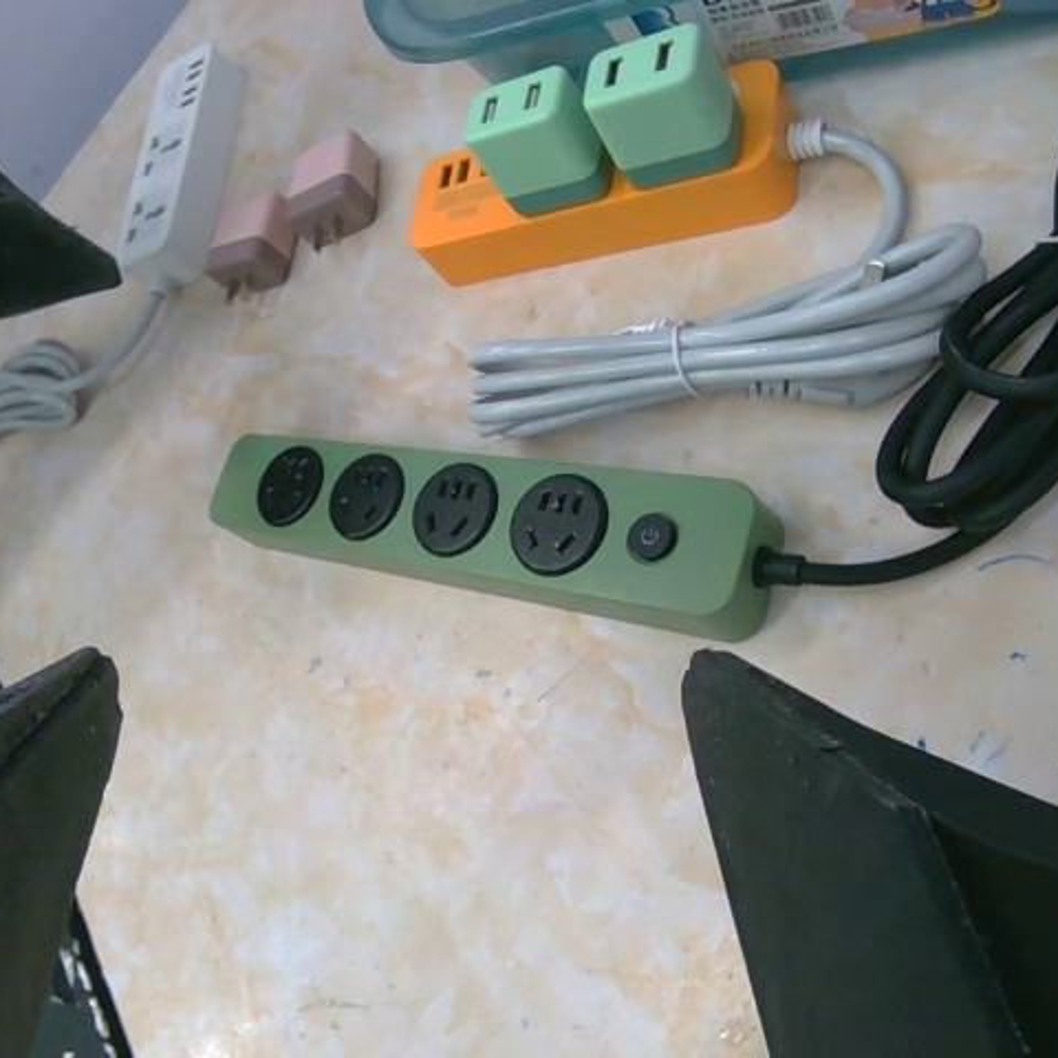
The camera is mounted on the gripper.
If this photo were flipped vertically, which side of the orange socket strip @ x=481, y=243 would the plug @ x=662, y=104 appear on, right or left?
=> right
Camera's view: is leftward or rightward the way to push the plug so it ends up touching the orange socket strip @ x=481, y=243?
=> leftward
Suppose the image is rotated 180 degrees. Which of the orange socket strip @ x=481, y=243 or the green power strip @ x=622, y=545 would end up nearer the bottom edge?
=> the orange socket strip
